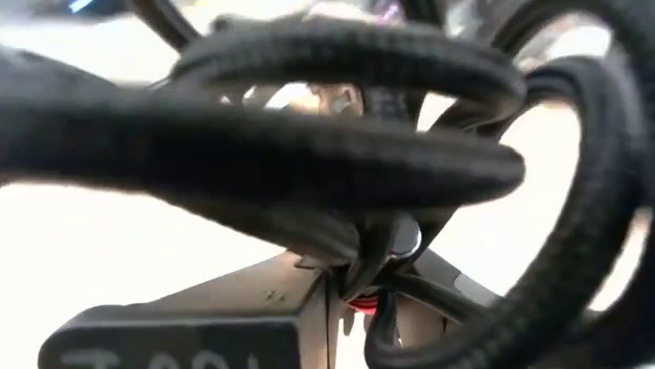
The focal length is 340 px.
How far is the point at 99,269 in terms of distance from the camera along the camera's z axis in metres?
0.263

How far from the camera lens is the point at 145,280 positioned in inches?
10.27

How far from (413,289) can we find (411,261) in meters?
0.010

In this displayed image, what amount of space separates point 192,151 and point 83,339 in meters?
0.023

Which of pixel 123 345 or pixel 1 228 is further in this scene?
pixel 1 228

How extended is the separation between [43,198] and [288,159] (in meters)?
0.373

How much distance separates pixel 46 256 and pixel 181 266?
10.4 centimetres

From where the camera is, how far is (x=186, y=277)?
268mm

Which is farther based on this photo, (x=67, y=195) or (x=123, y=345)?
(x=67, y=195)

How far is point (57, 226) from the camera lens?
0.290 m

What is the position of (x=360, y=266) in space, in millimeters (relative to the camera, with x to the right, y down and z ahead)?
(8, 19, 77)

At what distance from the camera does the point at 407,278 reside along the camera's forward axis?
0.250 ft

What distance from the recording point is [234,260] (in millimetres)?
285

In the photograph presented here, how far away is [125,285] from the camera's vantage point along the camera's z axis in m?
0.256

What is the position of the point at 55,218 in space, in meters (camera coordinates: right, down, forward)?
(-0.238, 0.030, 0.296)

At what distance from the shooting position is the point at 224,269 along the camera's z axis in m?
0.278

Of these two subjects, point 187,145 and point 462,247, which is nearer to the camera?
point 187,145

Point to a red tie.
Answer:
[366, 304]
